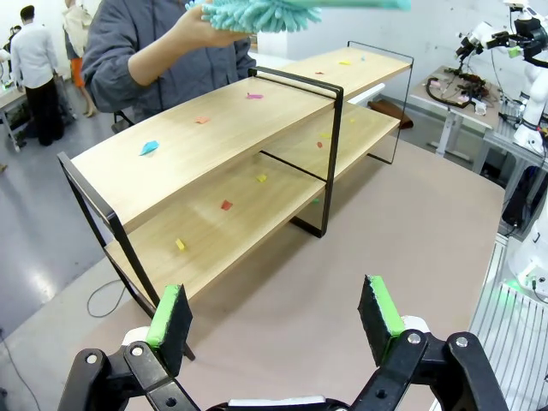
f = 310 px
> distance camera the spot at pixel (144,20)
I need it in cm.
It's 61.8 centimeters away.
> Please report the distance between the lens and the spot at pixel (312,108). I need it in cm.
I'd estimate 47.3 centimeters.
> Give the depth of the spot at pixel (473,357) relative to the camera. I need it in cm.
The depth is 7.8 centimeters.
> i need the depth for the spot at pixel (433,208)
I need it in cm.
About 80.2 centimeters from the camera.
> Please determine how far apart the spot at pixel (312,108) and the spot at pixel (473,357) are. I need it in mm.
approx 447 millimeters
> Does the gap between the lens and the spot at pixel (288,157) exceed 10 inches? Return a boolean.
True
